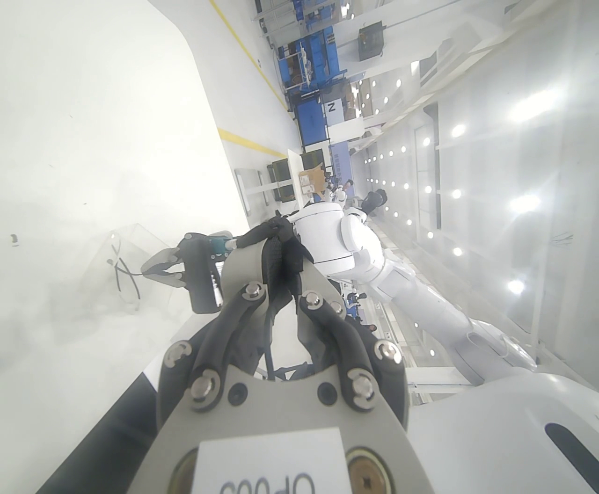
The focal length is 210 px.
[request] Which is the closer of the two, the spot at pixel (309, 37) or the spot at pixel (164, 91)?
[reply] the spot at pixel (164, 91)
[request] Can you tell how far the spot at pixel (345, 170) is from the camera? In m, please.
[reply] 5.50 m
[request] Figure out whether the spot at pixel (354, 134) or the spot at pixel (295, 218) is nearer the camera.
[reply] the spot at pixel (295, 218)
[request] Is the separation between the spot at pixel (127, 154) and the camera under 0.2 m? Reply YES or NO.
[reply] NO
